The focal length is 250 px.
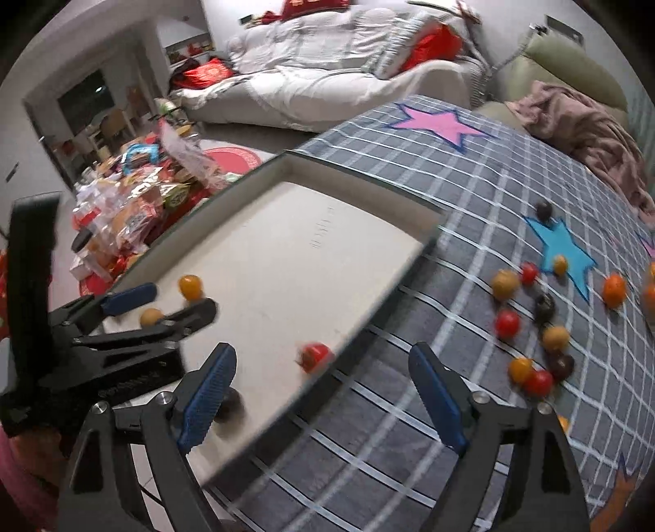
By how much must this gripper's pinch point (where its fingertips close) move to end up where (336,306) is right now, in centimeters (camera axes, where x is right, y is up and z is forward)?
(1.0, 1.6, 6.5)

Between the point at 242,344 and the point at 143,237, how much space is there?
487mm

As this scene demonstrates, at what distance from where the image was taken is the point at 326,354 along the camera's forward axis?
158 mm

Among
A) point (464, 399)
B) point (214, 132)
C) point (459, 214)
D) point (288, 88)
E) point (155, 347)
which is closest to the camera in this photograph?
point (464, 399)

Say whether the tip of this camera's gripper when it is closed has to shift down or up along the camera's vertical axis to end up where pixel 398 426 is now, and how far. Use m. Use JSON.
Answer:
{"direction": "down", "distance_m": 0.061}

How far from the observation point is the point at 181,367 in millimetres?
104

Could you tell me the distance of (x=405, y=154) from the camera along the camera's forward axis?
31.5 centimetres

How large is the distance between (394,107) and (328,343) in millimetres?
501

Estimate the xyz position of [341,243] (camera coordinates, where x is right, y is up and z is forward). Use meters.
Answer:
(0.018, 0.033, 0.228)

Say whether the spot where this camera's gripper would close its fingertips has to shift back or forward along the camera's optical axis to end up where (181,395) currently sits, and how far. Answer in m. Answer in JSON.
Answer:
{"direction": "back", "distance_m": 0.058}

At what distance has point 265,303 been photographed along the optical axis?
202mm

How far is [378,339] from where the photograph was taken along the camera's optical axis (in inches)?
6.97

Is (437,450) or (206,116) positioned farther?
(206,116)

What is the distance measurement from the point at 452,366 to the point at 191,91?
2.706 m

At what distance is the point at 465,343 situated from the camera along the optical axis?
0.537 feet

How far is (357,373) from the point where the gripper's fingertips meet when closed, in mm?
52

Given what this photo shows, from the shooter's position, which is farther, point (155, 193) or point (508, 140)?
point (155, 193)

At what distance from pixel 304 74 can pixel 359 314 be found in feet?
5.049

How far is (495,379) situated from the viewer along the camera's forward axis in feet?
0.468

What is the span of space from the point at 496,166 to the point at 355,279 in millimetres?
304

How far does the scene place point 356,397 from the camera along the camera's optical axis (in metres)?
0.156

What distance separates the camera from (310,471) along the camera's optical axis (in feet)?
0.425

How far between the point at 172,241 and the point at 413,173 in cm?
29.6

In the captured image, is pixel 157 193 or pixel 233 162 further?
pixel 233 162

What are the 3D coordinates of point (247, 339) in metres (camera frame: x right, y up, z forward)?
(-0.057, -0.047, 0.186)

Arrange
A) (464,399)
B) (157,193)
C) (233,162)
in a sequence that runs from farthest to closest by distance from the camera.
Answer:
1. (233,162)
2. (157,193)
3. (464,399)

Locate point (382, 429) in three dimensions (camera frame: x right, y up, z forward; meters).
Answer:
(0.040, -0.099, 0.141)
